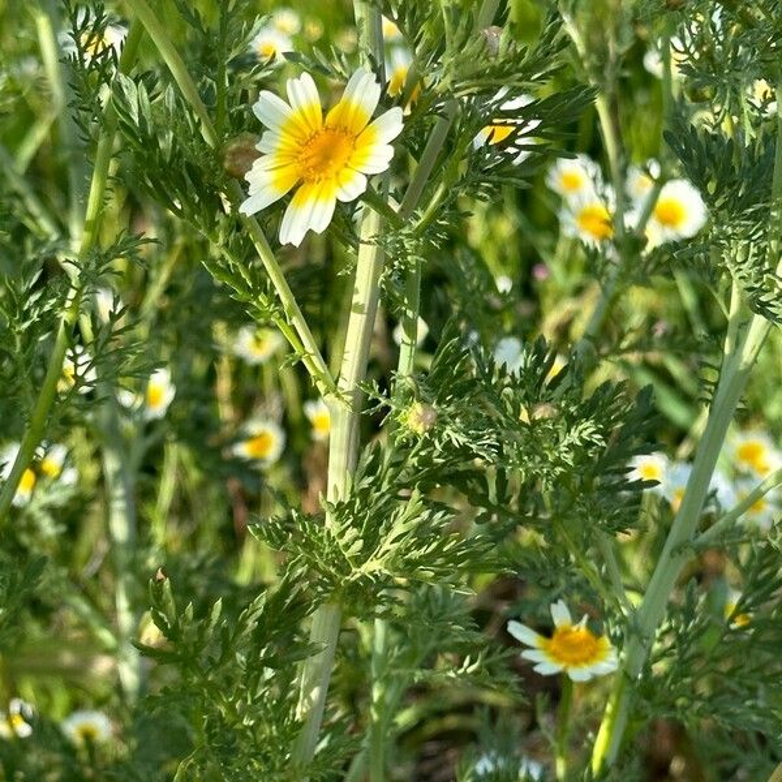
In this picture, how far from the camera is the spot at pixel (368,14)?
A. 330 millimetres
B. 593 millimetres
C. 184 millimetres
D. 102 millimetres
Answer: B
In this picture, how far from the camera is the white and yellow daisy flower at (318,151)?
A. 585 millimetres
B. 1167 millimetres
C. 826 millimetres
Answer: A
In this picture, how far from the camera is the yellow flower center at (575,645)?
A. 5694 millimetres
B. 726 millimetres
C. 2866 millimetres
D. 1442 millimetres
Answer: B
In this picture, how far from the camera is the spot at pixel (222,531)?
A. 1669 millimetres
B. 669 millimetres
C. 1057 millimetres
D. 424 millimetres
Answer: C
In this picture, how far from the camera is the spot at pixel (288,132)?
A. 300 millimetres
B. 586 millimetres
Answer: B
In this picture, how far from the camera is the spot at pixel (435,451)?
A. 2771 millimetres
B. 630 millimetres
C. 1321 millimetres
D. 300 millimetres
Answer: B
